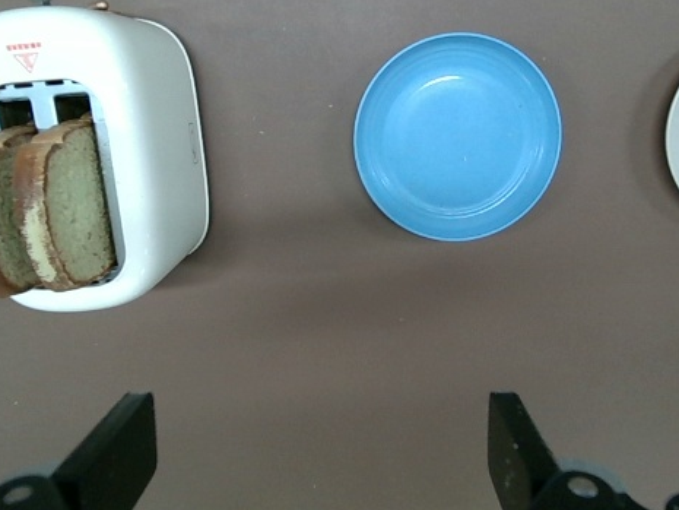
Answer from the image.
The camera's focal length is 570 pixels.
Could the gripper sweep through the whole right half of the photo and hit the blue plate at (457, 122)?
yes
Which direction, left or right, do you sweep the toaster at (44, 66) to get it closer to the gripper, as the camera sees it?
right
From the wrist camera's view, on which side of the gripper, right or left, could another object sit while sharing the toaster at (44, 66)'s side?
left
